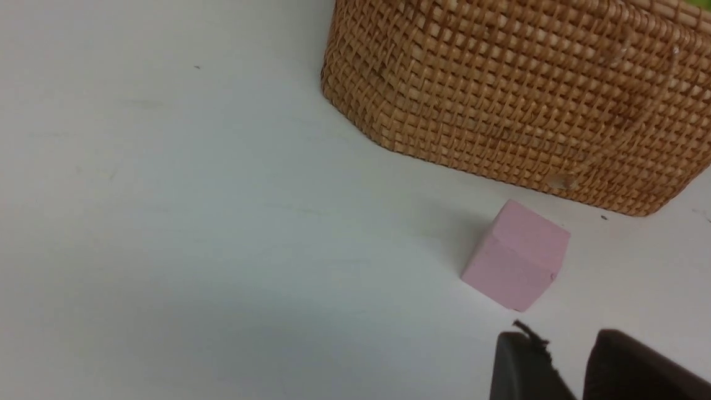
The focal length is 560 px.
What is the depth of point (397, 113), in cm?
31.1
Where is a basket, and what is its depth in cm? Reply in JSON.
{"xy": [533, 93], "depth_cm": 30.0}
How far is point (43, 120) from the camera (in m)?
0.262
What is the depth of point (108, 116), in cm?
27.7
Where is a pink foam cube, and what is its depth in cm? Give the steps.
Pixel: (519, 255)
Edge pixels: (494, 299), (543, 217)
Apparent span = √((543 - 494)² + (299 - 217)²) = 96 px
Physical span ≈ 4.6 cm
Depth = focal length × physical span / apparent span = 560 × 4.6 / 96 = 26.8 cm
